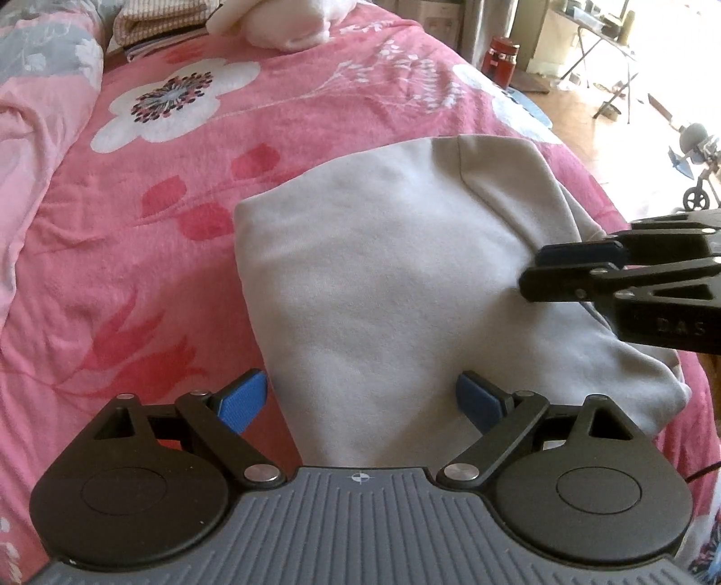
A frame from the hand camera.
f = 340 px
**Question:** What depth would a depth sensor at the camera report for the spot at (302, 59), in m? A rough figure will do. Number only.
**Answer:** 0.37

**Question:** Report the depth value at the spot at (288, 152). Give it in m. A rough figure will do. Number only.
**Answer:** 0.28

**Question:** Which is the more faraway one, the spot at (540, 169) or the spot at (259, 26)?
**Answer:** spot at (259, 26)

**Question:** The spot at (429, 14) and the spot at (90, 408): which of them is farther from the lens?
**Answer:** spot at (429, 14)

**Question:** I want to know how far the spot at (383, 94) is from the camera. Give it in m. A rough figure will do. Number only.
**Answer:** 0.33

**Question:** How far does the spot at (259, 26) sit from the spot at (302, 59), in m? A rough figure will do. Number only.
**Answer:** 0.10

